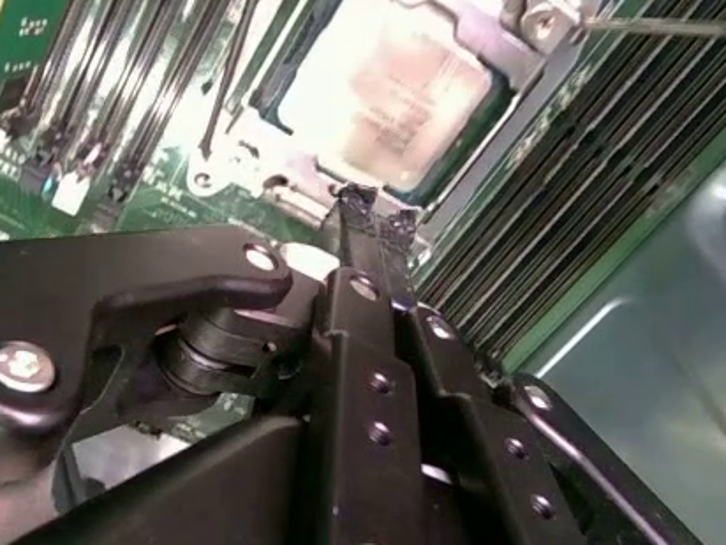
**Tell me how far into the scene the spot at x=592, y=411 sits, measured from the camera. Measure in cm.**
Roughly 20 centimeters

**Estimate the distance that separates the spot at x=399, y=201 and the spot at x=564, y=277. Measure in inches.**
Roughly 2 inches

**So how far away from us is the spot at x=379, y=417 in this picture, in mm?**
Roughly 86 millimeters

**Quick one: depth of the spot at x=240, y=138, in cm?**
Roughly 18 centimeters

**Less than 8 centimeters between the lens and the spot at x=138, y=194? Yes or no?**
No

